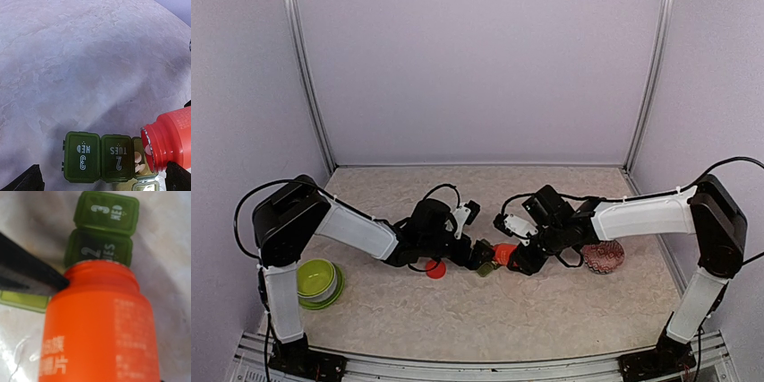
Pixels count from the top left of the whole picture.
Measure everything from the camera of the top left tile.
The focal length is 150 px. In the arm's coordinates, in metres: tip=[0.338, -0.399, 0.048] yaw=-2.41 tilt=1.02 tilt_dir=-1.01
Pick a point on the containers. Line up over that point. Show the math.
Containers: at (93, 157)
Where the gripper would land: (99, 173)
Gap right in the image: about -0.005 m
Gap up in the image: about 0.012 m
Image right, in the arm's axes = (cos(yaw), sin(yaw)) = (cos(-2.41), sin(-2.41)) = (-0.744, -0.668)
Image up, in the arm's axes = (-sin(yaw), cos(yaw)) = (0.668, -0.744)
Move = gap right * image right + gap up * image up = -0.005 * (-0.744, -0.668) + 0.012 * (0.668, -0.744) = (0.012, -0.006) m
New position = tip + move = (0.338, -0.399) + (0.012, -0.006) = (0.350, -0.405) m
Distance to move = sqrt(0.012^2 + (-0.006)^2) = 0.013 m
Lined up before moving (within 0.02 m)? 0.013 < 0.02, so yes
